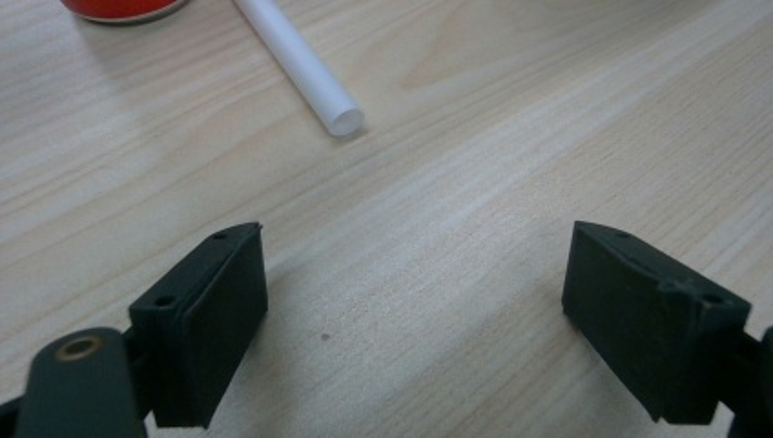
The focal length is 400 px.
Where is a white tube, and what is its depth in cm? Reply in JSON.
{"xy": [329, 97], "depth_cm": 12.5}
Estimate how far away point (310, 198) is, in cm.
11.9
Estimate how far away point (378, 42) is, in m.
0.15
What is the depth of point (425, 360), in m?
0.10
